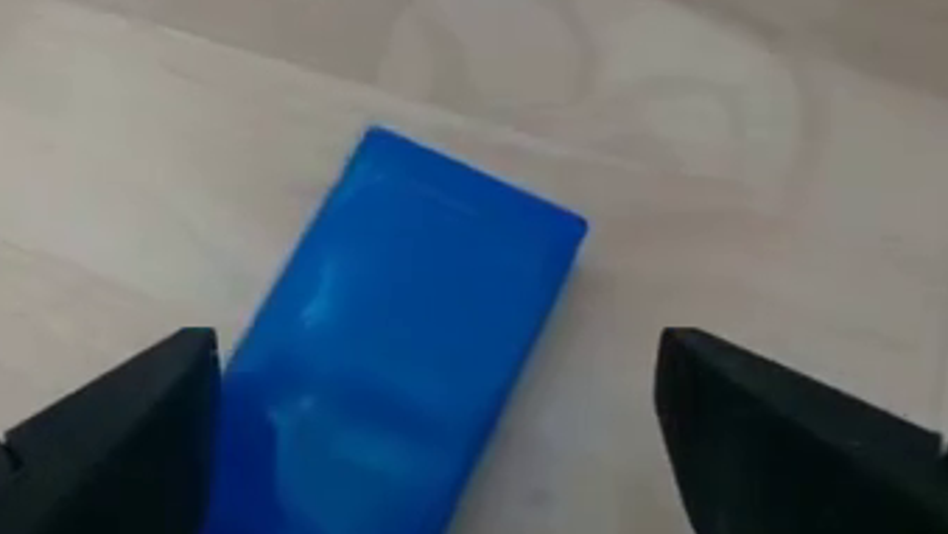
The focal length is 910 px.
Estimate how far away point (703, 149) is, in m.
0.144
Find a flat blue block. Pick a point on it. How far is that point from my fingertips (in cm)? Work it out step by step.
Where the fingertips would meet: at (437, 361), depth ≈ 10.9 cm
Flat blue block: at (401, 381), depth ≈ 11.4 cm
Forward = object depth - fingertip depth = 11.4 - 10.9 = 0.5 cm
Right of the fingertips ≈ -0.4 cm
Down from the fingertips ≈ 0.3 cm
Distance = √(forward² + right² + down²) = √(0.5² + (-0.4)² + 0.3²) = 0.7 cm
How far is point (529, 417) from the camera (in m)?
0.130
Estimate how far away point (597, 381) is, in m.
0.131
